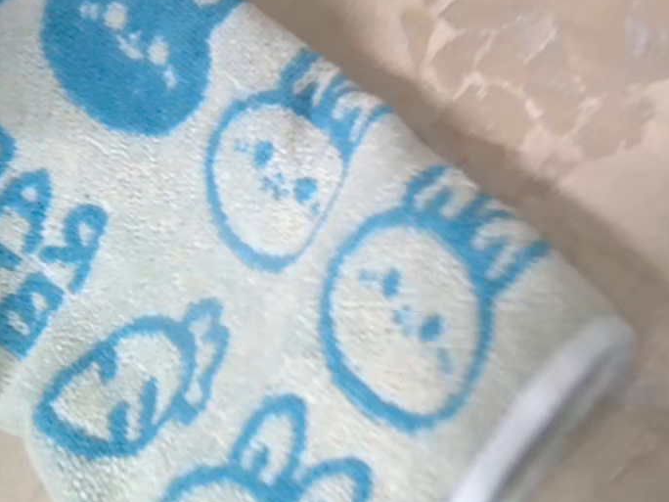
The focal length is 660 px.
which one is more distant pixel 652,429 or pixel 243,77
Pixel 243,77.

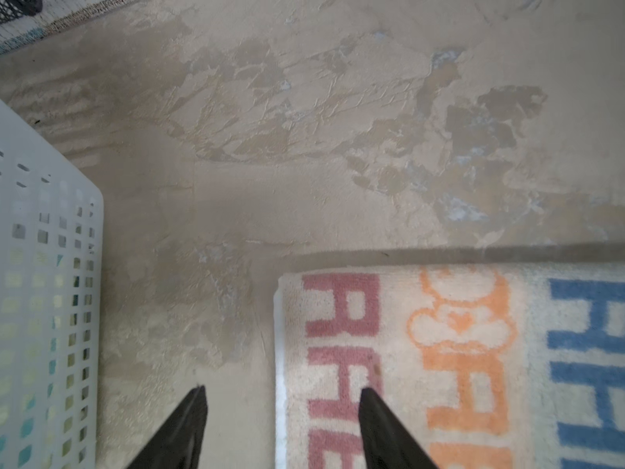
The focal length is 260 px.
which one is more distant pixel 188,450 or pixel 518,79
Pixel 518,79.

